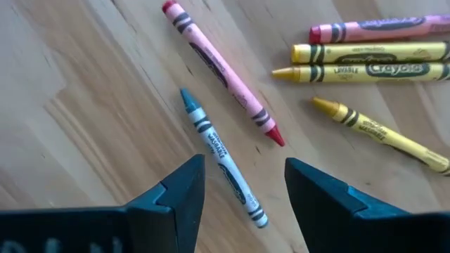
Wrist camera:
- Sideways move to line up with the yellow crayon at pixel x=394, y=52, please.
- 0.07 meters right
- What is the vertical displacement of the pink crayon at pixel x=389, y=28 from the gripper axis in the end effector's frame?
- 0.06 meters up
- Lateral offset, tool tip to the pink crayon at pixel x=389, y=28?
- 0.07 meters right
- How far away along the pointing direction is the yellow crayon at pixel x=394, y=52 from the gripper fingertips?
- around 0.02 meters
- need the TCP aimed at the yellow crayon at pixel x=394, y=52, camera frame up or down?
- up
